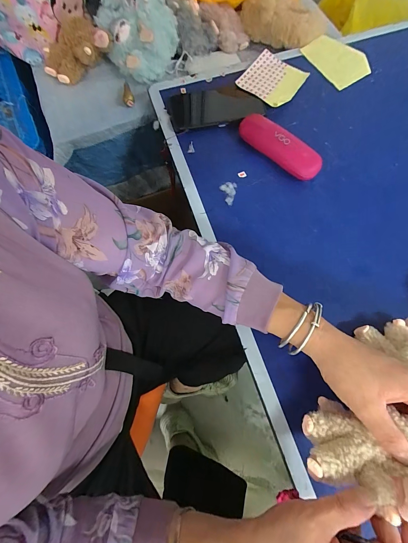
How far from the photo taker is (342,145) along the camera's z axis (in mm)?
451

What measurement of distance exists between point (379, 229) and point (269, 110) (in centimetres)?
27.7

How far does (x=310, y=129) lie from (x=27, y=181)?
44.9 cm

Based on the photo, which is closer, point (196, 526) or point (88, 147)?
point (196, 526)

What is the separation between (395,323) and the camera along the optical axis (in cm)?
33.6

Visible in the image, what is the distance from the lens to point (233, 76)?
484mm

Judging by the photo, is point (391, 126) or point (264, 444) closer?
point (391, 126)

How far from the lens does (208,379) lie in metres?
0.684

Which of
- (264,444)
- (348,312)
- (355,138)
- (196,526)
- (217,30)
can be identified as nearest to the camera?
(196,526)

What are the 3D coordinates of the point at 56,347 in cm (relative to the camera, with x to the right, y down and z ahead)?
(-14.5, 7.4, 25.7)

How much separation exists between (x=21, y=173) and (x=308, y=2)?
646 millimetres

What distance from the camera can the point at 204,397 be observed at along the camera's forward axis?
842 millimetres

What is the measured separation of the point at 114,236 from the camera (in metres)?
0.280

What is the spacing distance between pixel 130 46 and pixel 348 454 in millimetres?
693

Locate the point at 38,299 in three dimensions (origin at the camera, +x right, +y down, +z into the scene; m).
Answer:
(-0.148, 0.025, 0.235)

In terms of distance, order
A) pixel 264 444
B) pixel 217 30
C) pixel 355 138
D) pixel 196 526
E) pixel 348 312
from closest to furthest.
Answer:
pixel 196 526, pixel 348 312, pixel 355 138, pixel 217 30, pixel 264 444

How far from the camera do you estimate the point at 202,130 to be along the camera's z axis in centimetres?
45.8

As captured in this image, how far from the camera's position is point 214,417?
84.9 cm

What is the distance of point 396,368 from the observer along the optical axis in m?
0.245

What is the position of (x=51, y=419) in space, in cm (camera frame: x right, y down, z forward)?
(-14.9, 14.4, 25.6)

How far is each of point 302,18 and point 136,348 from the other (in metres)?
0.693

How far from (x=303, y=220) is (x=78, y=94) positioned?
1.609ft

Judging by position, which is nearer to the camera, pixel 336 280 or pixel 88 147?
pixel 336 280
